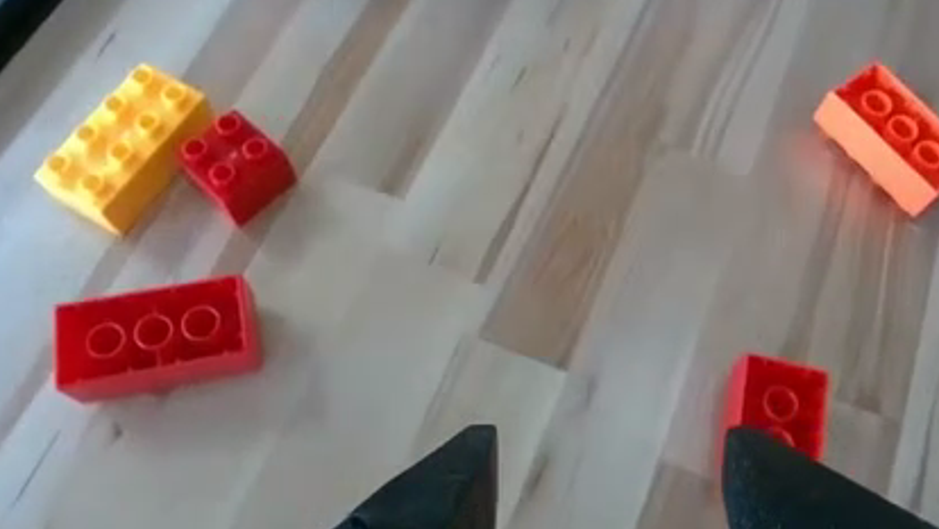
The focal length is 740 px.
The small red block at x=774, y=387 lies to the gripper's right.
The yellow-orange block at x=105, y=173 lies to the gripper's left.
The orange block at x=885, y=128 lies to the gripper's right.
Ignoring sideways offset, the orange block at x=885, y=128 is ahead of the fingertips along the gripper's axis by nine inches.
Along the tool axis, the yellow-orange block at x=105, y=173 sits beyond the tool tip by eight inches.
